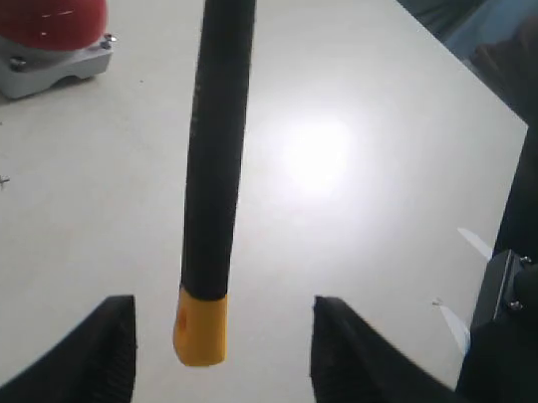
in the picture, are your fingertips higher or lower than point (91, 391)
The fingertips are higher in the picture.
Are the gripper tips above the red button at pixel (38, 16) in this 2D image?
No.
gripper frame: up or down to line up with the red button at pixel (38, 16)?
The gripper should go up.
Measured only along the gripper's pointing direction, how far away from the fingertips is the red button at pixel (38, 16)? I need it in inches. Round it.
Looks like 8 in.
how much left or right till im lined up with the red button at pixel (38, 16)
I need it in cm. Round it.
11 cm to the left, more or less.
